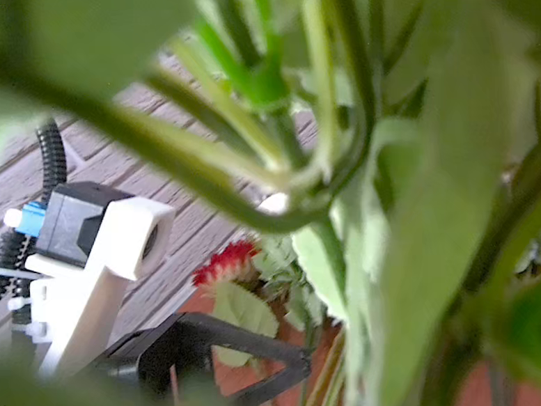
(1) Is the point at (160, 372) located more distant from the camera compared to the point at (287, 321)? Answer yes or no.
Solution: no
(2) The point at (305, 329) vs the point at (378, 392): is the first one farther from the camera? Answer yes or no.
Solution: yes
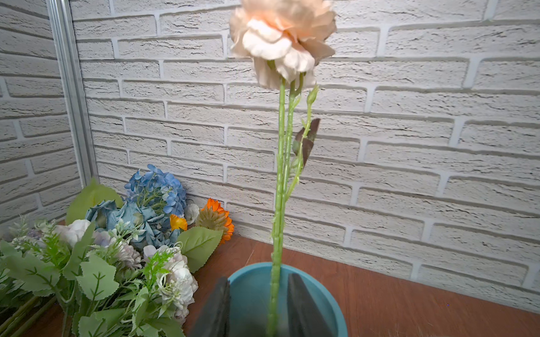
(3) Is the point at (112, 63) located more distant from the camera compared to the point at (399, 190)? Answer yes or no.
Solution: yes
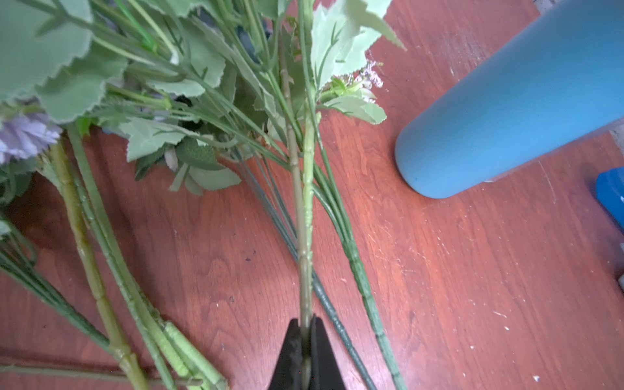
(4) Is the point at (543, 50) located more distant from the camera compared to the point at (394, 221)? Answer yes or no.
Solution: no
